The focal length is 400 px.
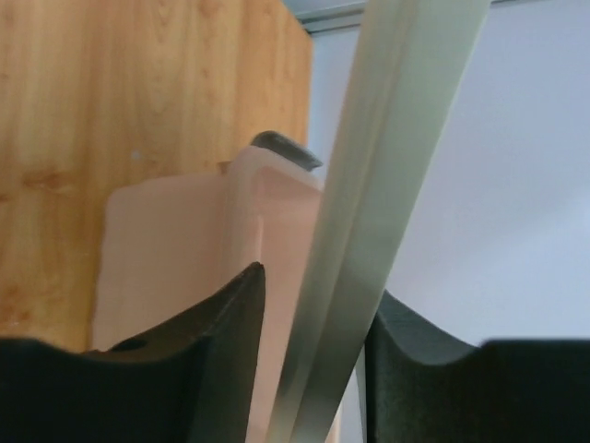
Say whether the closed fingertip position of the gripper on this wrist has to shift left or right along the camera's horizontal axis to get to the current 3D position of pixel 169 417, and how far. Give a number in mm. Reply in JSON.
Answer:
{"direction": "left", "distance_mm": 23}

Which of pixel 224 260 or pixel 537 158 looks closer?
pixel 224 260

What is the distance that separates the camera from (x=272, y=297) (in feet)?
1.453

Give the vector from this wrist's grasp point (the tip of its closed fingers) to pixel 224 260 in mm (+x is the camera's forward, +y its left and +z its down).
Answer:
(86, 45, 4)

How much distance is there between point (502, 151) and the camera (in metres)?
0.561

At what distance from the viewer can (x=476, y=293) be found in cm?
56.1

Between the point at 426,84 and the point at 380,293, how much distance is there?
1.73 inches

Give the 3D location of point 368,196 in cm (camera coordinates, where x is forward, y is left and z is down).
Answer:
(7.3, -1.4, -0.5)

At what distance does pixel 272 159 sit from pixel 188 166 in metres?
0.170

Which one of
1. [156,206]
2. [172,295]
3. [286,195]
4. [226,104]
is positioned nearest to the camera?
[172,295]

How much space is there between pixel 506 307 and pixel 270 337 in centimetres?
34.2

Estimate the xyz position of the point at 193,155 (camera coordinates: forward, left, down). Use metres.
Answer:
(0.418, 0.105, -0.068)

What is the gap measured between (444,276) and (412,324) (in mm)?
539

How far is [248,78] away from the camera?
506 millimetres

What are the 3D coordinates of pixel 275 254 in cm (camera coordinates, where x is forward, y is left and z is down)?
(44.3, 2.1, 3.6)

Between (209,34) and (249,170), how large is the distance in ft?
0.867

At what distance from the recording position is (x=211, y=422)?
7.4cm

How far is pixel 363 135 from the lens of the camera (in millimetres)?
68

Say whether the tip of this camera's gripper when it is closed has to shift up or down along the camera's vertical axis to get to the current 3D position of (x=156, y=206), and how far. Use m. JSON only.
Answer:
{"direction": "up", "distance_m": 0.029}

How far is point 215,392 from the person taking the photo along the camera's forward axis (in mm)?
76

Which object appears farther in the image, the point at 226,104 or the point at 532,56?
the point at 532,56

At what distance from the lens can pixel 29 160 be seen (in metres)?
0.275

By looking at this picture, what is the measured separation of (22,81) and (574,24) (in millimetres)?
664

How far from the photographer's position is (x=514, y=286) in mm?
541

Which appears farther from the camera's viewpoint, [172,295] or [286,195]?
[286,195]

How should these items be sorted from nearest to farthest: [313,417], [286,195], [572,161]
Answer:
[313,417]
[286,195]
[572,161]

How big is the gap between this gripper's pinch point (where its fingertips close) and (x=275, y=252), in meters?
0.295
